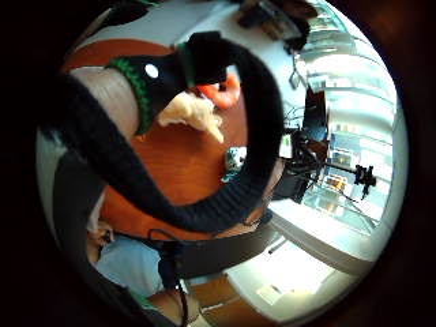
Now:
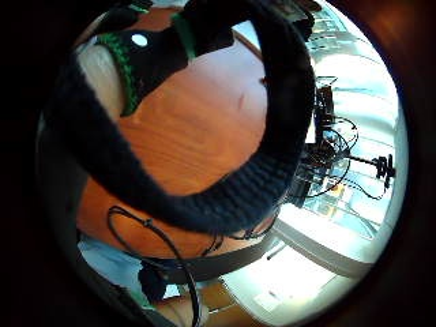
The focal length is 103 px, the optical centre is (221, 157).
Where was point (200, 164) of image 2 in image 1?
[191, 178]
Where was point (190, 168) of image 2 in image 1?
[185, 181]
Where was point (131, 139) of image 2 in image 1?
[152, 168]
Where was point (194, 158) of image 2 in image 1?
[187, 176]
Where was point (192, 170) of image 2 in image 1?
[186, 182]
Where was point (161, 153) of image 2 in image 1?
[170, 174]
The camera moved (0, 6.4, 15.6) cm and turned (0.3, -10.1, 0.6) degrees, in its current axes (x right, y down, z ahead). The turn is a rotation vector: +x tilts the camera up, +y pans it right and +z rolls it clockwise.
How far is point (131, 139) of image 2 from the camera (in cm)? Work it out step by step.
Same point in image 1: (152, 168)
Lens distortion: too large to triangulate
Depth by eye ~ 13.3 cm
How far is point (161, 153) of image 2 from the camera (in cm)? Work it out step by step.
Same point in image 1: (170, 174)
Lens distortion: too large to triangulate
Depth by eye ~ 16.1 cm
